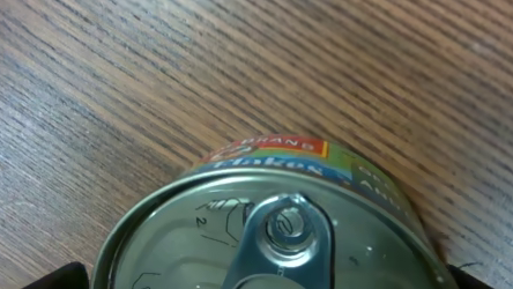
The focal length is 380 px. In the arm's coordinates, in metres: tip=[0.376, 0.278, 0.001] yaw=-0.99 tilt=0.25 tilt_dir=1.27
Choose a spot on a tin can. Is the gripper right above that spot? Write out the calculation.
Tin can: pixel (276, 267)
Going straight down, the gripper lands at: (259, 282)
Offset right in the picture ≈ 0.007 m
Offset up in the picture ≈ 0.017 m
Picture right, in the arm's axes = (cos(yaw), sin(yaw)) = (cos(-0.99), sin(-0.99)) = (0.549, -0.836)
Picture up, in the arm's axes = (-sin(yaw), cos(yaw)) = (0.836, 0.549)
Move = offset right · picture right + offset up · picture up = 0.007 · (0.549, -0.836) + 0.017 · (0.836, 0.549) = (0.018, 0.003) m
New position = tip + move = (0.376, 0.278) + (0.018, 0.003) = (0.394, 0.281) m
Distance to move = √(0.018² + 0.003²) = 0.018 m
Lined up (within 0.02 m)? 0.018 < 0.02, so yes
